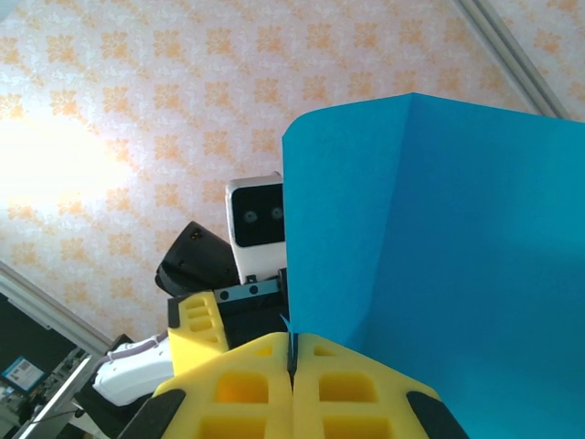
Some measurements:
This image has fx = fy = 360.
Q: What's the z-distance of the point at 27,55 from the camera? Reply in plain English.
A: 646 millimetres or so.
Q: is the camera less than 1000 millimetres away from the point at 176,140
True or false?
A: True
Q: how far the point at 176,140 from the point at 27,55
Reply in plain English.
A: 297 millimetres
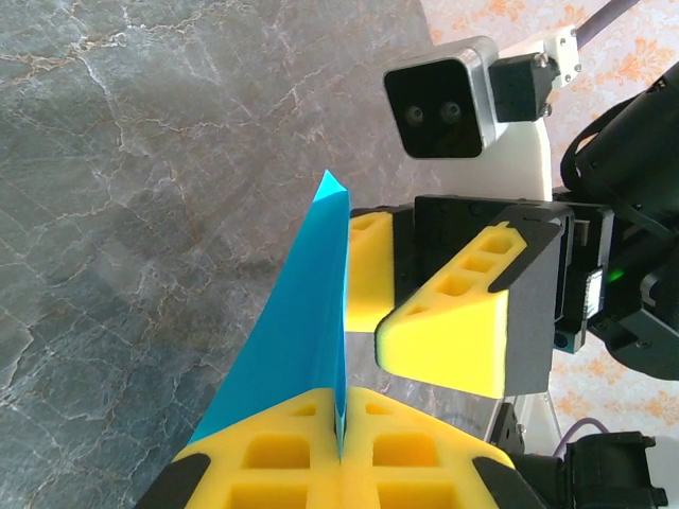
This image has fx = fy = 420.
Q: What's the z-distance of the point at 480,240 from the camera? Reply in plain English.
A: 145 millimetres or so.
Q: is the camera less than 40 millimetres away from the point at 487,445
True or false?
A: False
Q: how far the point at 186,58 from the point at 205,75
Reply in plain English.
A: 12 millimetres
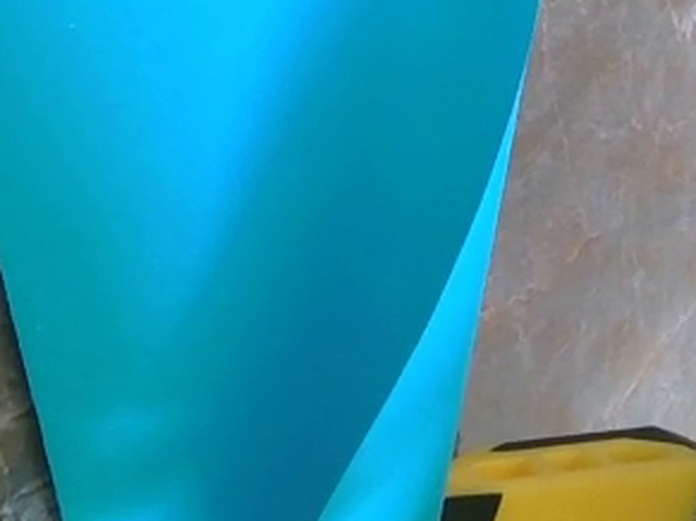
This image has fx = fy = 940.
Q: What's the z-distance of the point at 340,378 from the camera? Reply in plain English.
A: 117 millimetres or so.
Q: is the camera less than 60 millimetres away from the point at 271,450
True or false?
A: False
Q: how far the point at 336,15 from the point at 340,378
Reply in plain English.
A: 45 millimetres
